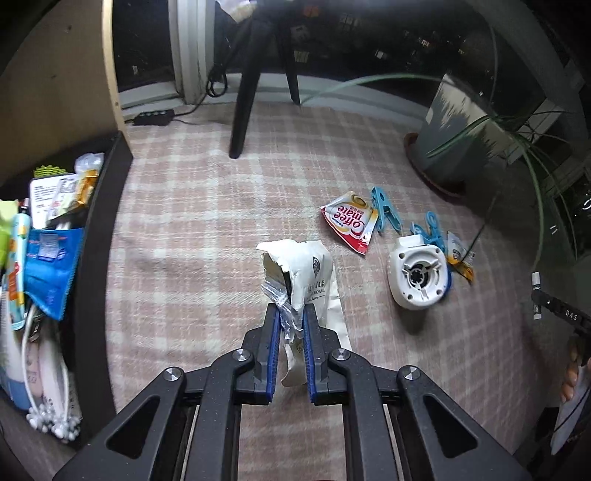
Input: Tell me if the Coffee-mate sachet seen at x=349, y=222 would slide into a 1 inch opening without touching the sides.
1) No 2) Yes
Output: 1) No
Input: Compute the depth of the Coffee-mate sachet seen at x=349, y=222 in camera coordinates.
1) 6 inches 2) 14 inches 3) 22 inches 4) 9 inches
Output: 4) 9 inches
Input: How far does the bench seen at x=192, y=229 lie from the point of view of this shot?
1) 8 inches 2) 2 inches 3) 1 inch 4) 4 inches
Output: 1) 8 inches
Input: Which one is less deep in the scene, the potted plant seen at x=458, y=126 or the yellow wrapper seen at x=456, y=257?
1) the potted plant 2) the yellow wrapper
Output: 1) the potted plant
